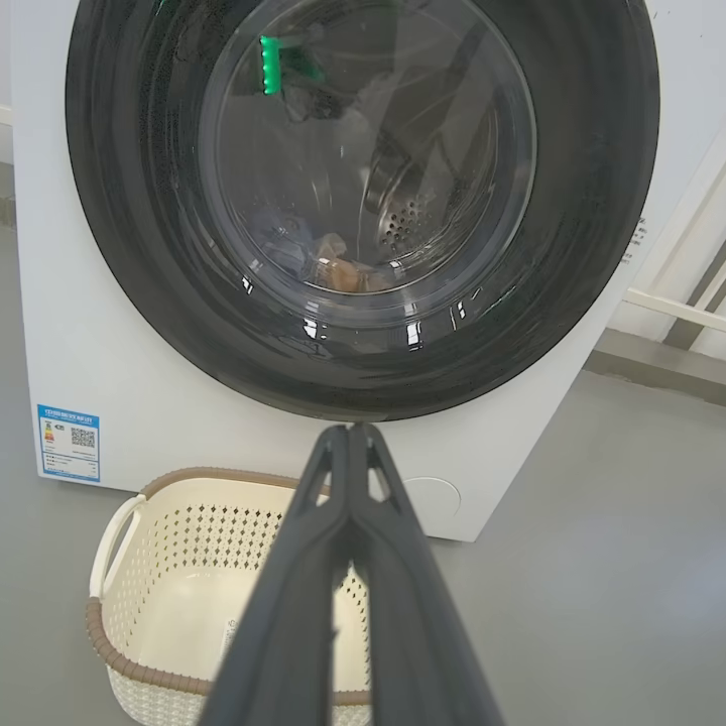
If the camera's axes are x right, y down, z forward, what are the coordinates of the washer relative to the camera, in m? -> (-0.018, -0.151, 0.444)
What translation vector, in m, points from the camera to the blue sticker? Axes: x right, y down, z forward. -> (-0.315, 0.085, 0.516)
